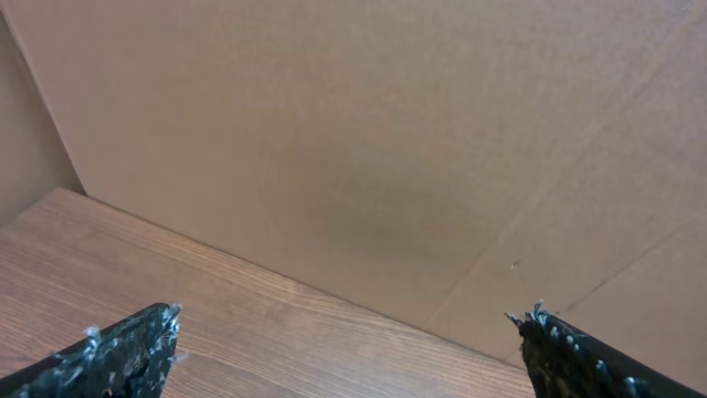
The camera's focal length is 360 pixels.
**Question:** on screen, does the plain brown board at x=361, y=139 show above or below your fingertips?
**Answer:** above

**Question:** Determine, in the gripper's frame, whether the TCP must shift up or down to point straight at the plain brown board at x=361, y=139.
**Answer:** down

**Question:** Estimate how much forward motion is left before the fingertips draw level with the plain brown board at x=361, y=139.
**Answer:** 322 millimetres

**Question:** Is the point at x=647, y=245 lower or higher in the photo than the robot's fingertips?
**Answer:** higher

